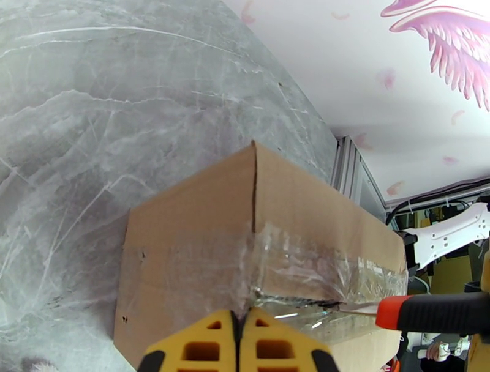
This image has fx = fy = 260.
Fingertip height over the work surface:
15.6 centimetres
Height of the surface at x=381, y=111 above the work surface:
11.1 centimetres
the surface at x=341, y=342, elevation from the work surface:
16.5 centimetres
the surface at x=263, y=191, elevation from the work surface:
16.4 centimetres
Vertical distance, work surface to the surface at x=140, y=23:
0.0 centimetres
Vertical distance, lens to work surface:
23.0 centimetres
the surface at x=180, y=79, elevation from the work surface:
0.0 centimetres
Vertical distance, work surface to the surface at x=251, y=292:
16.3 centimetres
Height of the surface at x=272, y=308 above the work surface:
16.2 centimetres
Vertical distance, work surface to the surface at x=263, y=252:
16.4 centimetres
